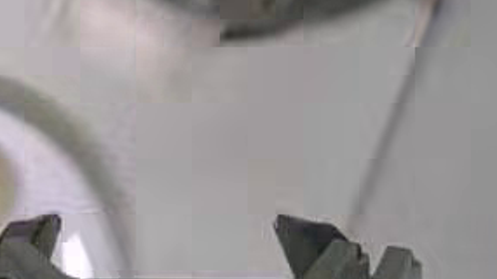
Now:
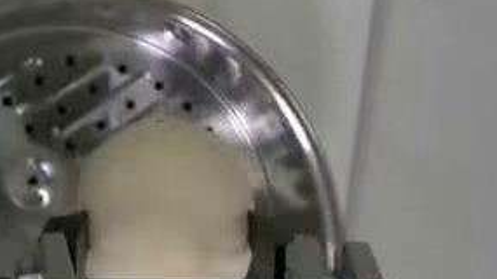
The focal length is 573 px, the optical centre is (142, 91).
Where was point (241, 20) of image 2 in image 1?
out of view
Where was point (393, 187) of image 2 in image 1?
out of view
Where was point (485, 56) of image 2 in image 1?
out of view
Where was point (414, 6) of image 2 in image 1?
out of view
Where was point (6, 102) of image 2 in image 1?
out of view
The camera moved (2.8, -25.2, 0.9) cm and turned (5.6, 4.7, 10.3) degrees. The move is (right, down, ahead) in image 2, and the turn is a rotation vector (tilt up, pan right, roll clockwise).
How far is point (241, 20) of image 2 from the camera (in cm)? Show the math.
Match in image 1: out of view, so can't triangulate
Depth ≈ 57.5 cm
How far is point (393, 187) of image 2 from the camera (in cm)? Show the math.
Match in image 1: out of view, so can't triangulate
Depth ≈ 54.4 cm
